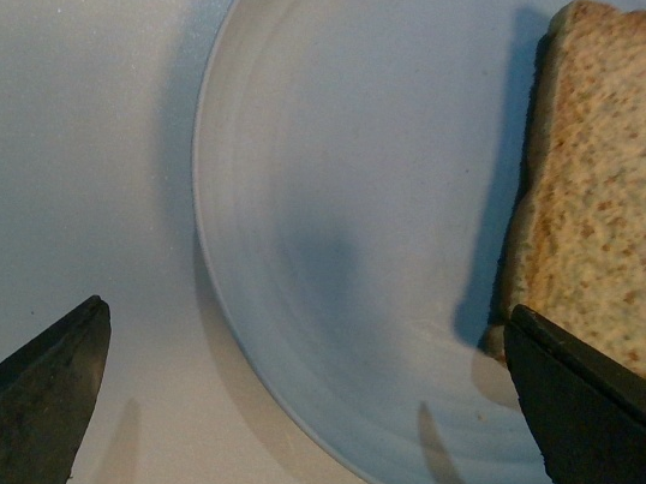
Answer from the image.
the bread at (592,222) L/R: right
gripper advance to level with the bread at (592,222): 0.034m
